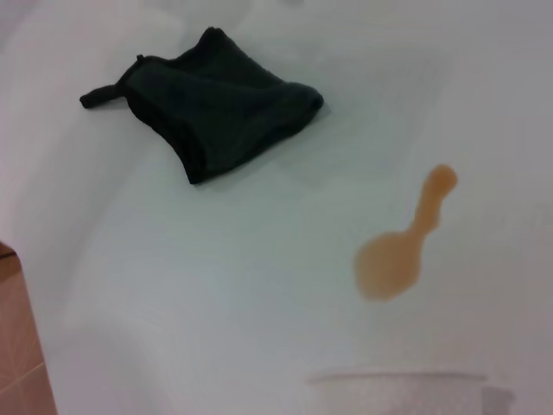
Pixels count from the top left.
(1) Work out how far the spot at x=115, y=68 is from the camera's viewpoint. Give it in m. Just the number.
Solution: 0.407
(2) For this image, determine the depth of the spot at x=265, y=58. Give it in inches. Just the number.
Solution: 14.7
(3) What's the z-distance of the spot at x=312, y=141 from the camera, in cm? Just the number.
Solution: 32.5
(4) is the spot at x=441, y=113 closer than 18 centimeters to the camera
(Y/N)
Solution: N
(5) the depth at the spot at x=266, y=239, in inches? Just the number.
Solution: 11.7
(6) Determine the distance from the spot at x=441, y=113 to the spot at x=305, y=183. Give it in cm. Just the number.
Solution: 9.1
